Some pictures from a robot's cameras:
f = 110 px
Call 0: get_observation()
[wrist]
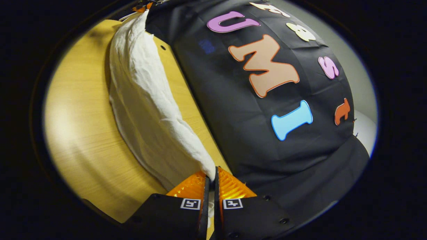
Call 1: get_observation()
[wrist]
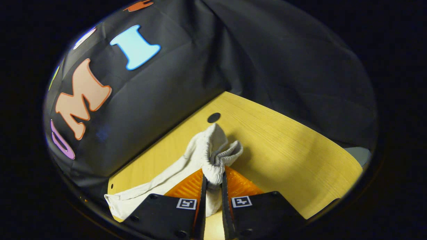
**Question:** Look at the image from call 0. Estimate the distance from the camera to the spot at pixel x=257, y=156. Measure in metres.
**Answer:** 0.631

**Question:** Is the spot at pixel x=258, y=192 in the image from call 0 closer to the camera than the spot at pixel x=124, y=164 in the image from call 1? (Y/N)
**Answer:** N.

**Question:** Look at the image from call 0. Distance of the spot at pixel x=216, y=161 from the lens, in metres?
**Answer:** 0.603

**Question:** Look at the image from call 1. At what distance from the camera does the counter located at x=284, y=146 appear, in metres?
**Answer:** 0.168

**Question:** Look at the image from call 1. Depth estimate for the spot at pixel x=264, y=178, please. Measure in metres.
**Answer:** 0.143

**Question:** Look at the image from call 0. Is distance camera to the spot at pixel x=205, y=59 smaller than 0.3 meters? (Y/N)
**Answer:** N.

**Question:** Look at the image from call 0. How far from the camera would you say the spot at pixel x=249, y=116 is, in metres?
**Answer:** 0.612

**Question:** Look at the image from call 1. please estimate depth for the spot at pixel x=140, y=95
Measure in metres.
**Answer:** 0.376

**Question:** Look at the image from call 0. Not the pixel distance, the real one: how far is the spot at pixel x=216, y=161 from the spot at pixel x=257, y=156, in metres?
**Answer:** 0.260

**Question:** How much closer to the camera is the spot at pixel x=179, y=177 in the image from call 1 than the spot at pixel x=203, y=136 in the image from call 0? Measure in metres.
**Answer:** 0.390

